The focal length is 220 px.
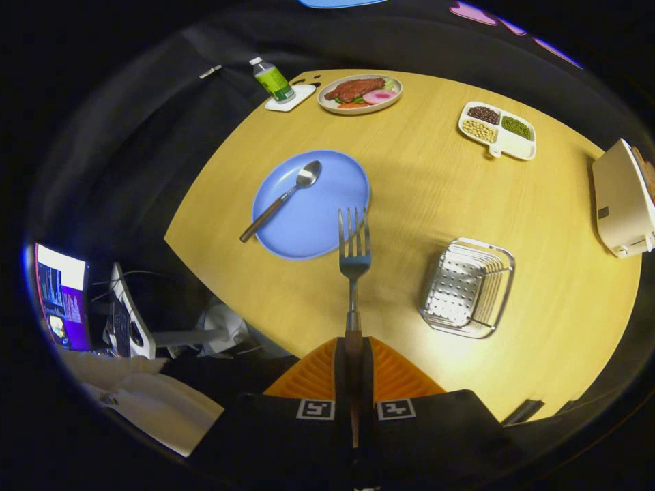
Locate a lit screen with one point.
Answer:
[60, 294]

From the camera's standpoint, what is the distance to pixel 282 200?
14.14 inches

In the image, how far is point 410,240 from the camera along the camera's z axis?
290mm

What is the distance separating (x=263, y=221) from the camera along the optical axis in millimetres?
355

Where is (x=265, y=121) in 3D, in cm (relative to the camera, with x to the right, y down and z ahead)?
(-18.1, -38.5, 50.1)

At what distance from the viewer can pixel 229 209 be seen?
433 mm

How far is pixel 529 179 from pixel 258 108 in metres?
0.724

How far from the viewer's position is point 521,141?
0.799ft

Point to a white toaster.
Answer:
(627,199)

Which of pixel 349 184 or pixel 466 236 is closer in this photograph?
pixel 466 236

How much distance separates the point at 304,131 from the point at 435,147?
27.7 centimetres

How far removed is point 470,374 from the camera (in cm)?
20.2

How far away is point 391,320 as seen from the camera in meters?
0.266

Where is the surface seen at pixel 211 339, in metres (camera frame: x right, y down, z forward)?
(-0.690, 0.600, 1.061)

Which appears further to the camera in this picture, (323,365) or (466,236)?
(466,236)

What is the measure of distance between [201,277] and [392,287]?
1.218 feet

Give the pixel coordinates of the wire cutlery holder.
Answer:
[469, 288]

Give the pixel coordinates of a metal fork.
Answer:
(354, 256)

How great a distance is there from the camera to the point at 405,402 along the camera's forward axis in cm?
5.8

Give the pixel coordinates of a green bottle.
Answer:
[273, 80]

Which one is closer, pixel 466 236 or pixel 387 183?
pixel 466 236

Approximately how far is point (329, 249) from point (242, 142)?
1.445ft

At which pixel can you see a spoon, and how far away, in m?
(282, 198), 0.359 m
